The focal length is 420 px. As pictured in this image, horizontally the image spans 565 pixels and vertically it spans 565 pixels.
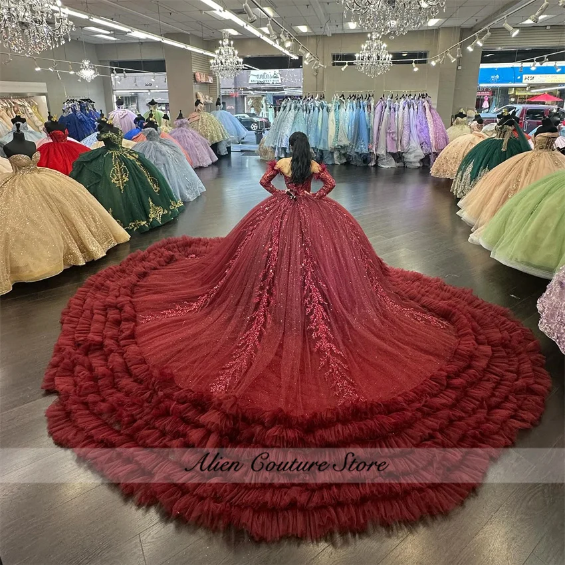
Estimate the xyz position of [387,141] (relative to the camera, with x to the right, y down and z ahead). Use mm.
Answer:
(2273, -3048, 8984)

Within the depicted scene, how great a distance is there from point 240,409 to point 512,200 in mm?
2868

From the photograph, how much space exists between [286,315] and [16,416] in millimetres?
1395

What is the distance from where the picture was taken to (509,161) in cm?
438

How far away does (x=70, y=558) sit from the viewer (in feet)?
4.45

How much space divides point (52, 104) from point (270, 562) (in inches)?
481

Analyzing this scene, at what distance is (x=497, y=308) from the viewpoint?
2.80 m

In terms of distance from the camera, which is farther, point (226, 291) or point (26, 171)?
point (26, 171)

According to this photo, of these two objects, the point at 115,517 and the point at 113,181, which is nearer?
the point at 115,517

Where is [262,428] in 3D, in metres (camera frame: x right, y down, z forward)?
(-0.08, 0.61, 1.75)

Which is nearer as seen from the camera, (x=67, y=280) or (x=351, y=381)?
(x=351, y=381)

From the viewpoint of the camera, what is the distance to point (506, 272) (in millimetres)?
3531

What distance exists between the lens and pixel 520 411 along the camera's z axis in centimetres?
193

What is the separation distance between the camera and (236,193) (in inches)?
264

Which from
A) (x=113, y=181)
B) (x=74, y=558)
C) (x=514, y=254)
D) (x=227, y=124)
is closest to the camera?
(x=74, y=558)

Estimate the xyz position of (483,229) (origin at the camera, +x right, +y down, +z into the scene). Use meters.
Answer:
(1.77, -0.47, 3.67)

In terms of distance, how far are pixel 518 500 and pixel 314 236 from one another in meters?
1.50

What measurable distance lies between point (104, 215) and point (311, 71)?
33.5 ft

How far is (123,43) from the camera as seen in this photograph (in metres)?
12.0

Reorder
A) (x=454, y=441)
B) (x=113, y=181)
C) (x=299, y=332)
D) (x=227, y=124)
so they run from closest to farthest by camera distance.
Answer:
1. (x=454, y=441)
2. (x=299, y=332)
3. (x=113, y=181)
4. (x=227, y=124)

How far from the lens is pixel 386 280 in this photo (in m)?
2.76

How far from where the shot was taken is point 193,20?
32.4 feet

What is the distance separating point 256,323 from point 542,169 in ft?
11.3
